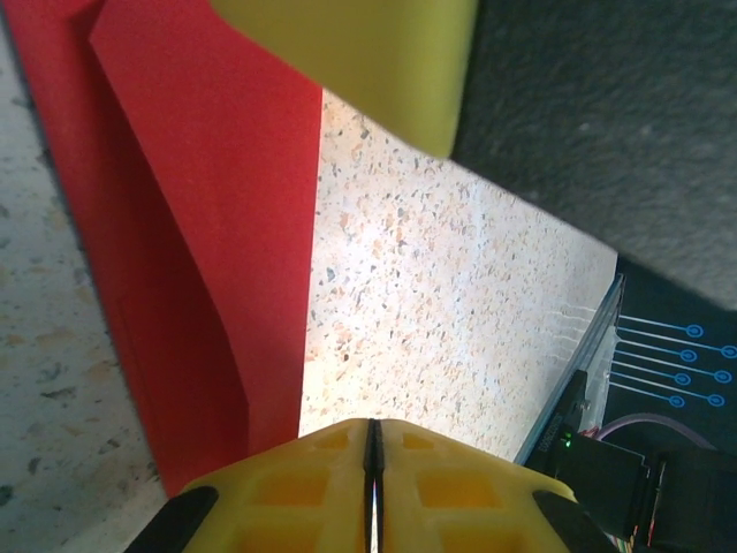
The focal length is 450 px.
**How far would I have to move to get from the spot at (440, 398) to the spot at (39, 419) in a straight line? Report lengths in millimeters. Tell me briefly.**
A string stretched from the spot at (440, 398) to the spot at (39, 419) would measure 142 mm.

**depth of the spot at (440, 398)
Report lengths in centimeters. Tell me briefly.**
The spot at (440, 398) is at a depth of 18.1 cm.

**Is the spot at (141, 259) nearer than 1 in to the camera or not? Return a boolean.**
false

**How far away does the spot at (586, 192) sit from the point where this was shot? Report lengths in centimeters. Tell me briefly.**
The range from the camera to the spot at (586, 192) is 3.9 cm.

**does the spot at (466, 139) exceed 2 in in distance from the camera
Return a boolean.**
false

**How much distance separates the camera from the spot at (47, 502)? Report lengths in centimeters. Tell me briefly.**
From where the picture was taken, the spot at (47, 502) is about 6.8 cm away.

